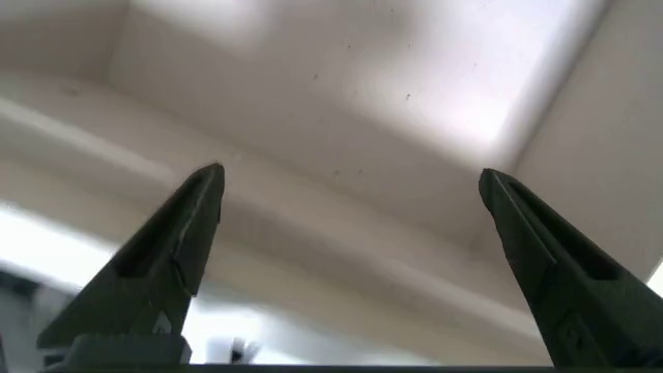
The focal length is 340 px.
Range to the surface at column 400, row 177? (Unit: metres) ~0.28 metres
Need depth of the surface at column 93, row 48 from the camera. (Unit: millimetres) ~229 millimetres
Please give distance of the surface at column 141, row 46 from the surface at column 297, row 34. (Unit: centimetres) ~12 centimetres
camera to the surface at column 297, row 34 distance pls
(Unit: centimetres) ~25 centimetres
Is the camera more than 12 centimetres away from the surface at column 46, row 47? yes
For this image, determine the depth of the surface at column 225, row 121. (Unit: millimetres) ~267 millimetres
